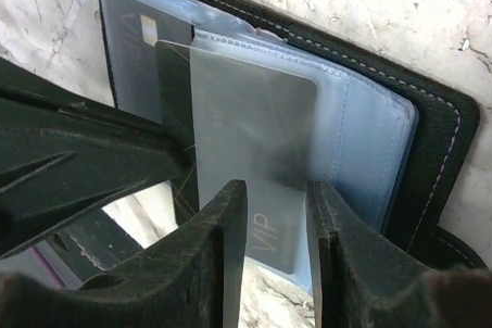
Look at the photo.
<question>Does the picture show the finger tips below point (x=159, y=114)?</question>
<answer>Yes.</answer>
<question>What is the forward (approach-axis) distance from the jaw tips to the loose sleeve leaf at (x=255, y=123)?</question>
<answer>18mm.</answer>
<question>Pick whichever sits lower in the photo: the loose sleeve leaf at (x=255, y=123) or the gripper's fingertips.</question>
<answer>The gripper's fingertips.</answer>
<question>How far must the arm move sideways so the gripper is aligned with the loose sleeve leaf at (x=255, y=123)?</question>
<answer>8mm to the left.</answer>
